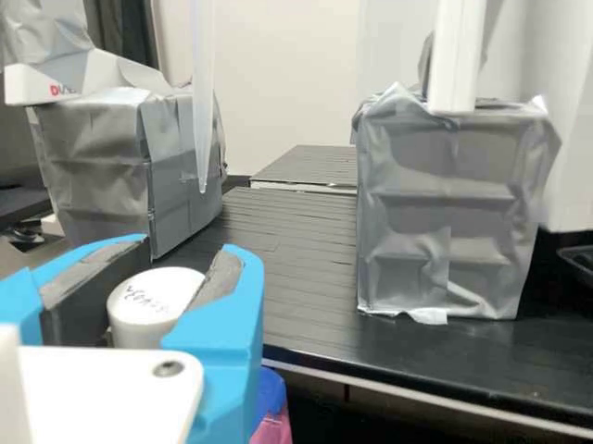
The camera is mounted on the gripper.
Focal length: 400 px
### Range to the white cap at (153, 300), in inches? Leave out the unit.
4.4

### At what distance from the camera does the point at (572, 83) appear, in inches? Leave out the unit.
8.1

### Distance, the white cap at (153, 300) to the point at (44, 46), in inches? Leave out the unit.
9.1

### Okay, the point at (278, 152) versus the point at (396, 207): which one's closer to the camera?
point at (396, 207)

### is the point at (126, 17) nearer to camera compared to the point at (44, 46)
no

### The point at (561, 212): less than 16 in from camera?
yes

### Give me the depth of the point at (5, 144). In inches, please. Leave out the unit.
37.7

